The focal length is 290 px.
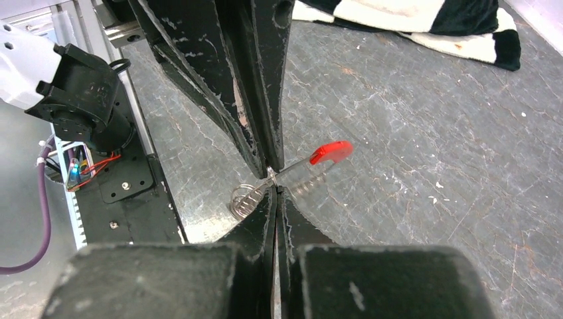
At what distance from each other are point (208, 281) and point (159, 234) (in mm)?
384

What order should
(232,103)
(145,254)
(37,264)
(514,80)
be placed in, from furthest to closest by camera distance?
(514,80) > (37,264) > (232,103) > (145,254)

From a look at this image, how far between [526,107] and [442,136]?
16.0 centimetres

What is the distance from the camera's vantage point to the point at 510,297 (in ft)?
1.175

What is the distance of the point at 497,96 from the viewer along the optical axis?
18.50 inches

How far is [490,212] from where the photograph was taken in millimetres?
397

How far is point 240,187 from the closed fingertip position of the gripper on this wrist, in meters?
0.259

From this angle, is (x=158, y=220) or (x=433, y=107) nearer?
(x=158, y=220)

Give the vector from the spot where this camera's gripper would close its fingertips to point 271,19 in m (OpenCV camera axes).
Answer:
(-0.001, -0.064, -0.053)

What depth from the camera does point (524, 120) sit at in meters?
0.454

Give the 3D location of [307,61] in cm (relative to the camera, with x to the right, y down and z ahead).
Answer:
(4.7, -16.8, 48.7)

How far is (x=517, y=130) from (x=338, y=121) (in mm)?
283

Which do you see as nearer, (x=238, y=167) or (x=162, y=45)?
(x=162, y=45)

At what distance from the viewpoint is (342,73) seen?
47.9 cm

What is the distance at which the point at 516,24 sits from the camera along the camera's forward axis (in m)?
0.531

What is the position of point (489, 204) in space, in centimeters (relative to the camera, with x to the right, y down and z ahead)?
(29.6, 6.2, 40.2)

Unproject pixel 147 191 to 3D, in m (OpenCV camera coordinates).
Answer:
(-0.184, 0.043, 0.395)

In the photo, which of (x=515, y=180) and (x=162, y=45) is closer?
(x=162, y=45)

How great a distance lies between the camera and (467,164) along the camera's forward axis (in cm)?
42.4

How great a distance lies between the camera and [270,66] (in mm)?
110

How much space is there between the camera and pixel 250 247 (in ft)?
0.235

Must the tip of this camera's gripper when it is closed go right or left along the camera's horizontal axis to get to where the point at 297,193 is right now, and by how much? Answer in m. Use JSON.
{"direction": "right", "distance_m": 0.026}

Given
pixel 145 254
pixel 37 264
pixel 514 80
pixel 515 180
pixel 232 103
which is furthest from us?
pixel 514 80

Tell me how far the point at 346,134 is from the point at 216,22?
36.7cm

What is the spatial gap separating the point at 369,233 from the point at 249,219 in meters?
0.323

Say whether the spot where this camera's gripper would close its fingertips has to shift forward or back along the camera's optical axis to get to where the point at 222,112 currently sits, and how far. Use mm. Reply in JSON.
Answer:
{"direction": "back", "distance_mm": 30}

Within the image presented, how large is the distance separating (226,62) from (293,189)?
314 mm
